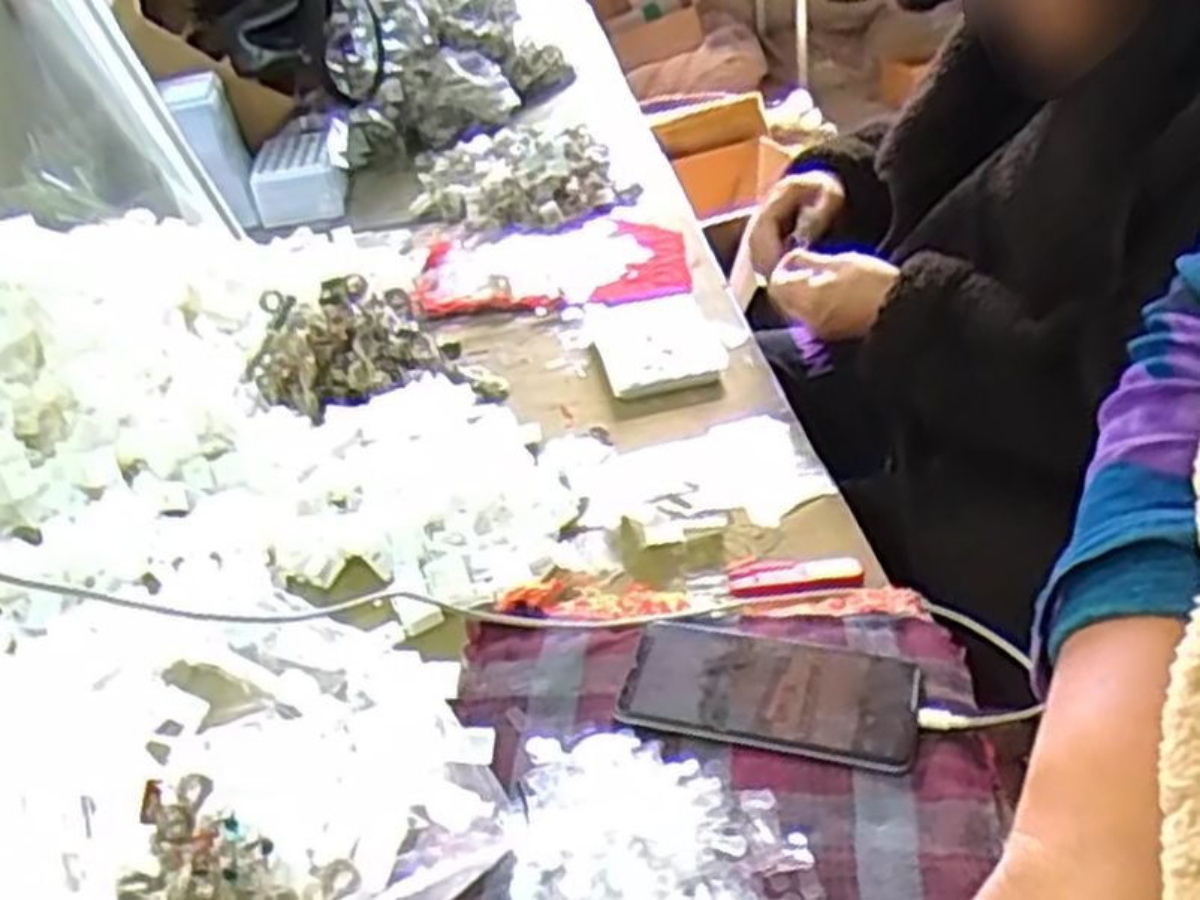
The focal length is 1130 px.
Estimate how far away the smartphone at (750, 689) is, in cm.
62.6
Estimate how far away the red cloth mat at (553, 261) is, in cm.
114.1
